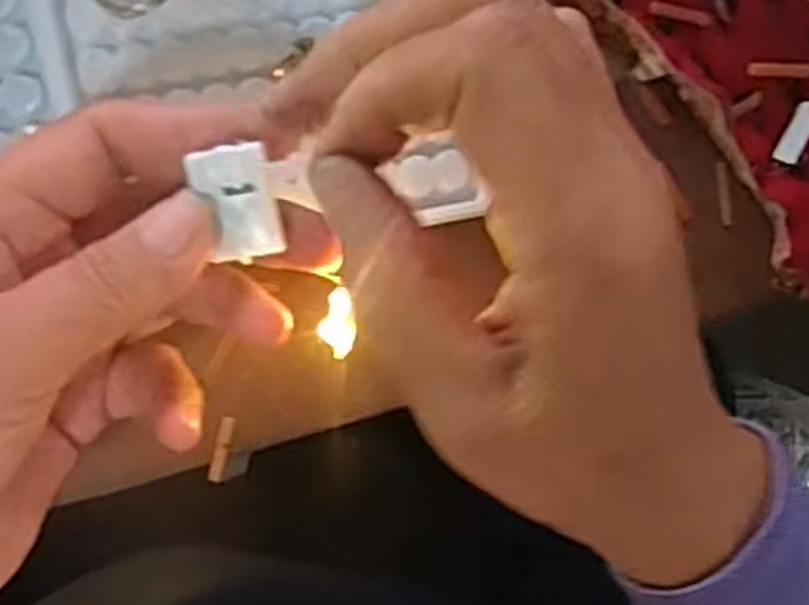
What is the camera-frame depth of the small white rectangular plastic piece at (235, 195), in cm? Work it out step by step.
Edges: (220, 146), (254, 262)
Real span across the line of sight ≈ 3.0 cm
Span in the image = √((254 - 220)² + (262 - 146)²) = 121 px
Focal length ≈ 980 px
Distance = focal length · real span / span in the image = 980 · 3.0 / 121 = 24.3 cm
